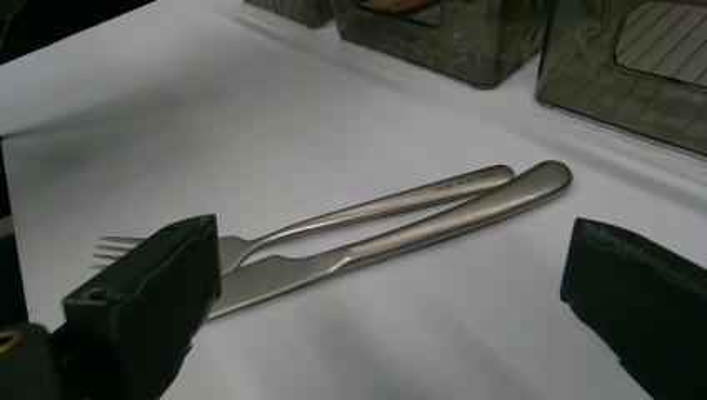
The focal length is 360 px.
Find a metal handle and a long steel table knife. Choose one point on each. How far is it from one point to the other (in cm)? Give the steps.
Metal handle: pixel (544, 182), depth ≈ 15.8 cm
Long steel table knife: pixel (279, 274), depth ≈ 15.9 cm
Offset across the image ≈ 12.3 cm
Depth offset = 15.9 - 15.8 = 0.1 cm
Straight-line distance = sqrt(offset across the image^2 + depth offset^2) = sqrt(12.3^2 + 0.1^2) = 12.3 cm
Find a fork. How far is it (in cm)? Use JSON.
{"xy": [456, 187], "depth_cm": 17.0}
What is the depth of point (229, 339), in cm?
14.7
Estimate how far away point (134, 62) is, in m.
0.367
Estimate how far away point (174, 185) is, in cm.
22.2
